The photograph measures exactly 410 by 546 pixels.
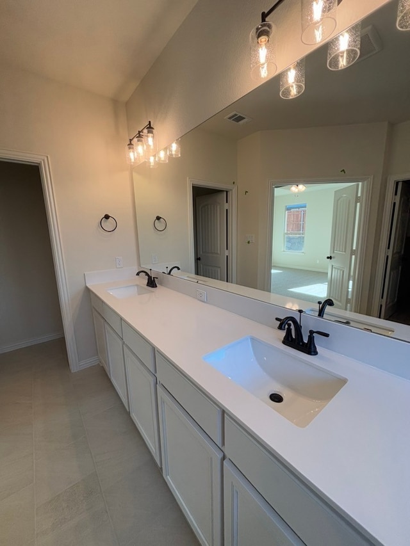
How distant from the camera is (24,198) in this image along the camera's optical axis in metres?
2.86

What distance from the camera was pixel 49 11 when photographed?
1.42m

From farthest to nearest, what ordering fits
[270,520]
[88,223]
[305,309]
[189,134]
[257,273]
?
[88,223]
[189,134]
[257,273]
[305,309]
[270,520]

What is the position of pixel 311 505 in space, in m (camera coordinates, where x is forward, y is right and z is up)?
(0.54, 0.24, -0.53)

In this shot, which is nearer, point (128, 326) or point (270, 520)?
point (270, 520)

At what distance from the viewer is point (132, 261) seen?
2701mm

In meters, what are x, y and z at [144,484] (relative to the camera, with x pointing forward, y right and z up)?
(1.37, -0.35, -1.24)

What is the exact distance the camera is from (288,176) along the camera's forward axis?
4.07 ft

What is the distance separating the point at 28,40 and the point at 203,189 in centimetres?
156

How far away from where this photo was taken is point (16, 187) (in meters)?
2.81

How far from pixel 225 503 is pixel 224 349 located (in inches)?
20.9

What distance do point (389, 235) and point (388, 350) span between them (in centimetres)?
45

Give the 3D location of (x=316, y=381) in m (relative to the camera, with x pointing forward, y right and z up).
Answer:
(0.94, 0.45, -0.44)

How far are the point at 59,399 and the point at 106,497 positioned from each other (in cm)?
108

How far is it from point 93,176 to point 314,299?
2.30 m

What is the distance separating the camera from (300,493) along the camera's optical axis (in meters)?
0.56

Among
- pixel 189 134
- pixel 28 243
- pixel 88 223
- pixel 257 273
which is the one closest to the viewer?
pixel 257 273

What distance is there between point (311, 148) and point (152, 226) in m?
1.69

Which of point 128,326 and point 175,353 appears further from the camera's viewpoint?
point 128,326

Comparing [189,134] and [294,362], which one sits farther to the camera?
[189,134]

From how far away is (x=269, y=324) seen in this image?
4.33ft

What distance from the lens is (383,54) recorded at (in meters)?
0.82

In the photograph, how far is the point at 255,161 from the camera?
1377 millimetres
